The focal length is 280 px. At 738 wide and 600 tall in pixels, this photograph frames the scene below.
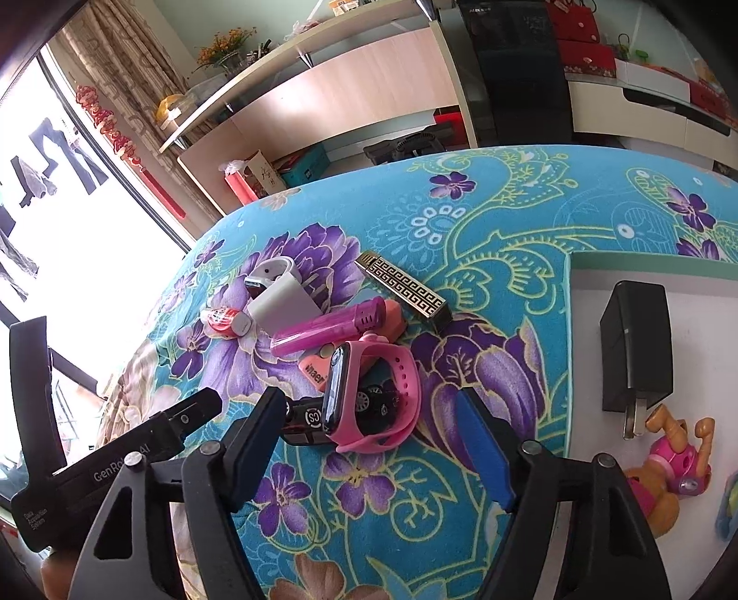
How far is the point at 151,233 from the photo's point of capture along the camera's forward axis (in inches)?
49.06

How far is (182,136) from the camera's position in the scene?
0.994 metres

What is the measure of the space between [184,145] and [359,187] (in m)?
1.363

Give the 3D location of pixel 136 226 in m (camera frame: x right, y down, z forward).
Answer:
(-1.321, -0.516, 1.152)

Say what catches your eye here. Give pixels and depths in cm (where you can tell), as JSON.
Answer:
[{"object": "small black toy car", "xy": [309, 418], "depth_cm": 13.6}, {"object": "black plug", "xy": [637, 346]}, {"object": "pink watch", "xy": [365, 393], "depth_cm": 13.2}, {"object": "orange eraser", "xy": [316, 367], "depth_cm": 16.3}, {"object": "white tray", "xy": [692, 296]}, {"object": "floral blanket", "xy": [485, 217], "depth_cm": 19.6}]

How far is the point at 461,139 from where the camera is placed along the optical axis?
1056mm

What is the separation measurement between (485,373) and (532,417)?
0.036 metres

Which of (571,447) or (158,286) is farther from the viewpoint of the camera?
(158,286)

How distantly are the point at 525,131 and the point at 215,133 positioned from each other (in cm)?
149.5

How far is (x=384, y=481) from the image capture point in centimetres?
12.8

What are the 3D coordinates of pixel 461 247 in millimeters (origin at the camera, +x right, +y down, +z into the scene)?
(67, -50, 192)

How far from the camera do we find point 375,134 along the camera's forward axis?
4.397 ft

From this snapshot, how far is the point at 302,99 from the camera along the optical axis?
1069mm

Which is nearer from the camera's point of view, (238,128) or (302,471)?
(302,471)

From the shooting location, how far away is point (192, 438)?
19.3cm

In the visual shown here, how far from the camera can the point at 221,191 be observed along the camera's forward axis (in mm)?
1216

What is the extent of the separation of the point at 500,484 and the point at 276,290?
180mm

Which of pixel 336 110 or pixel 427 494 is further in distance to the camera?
pixel 336 110
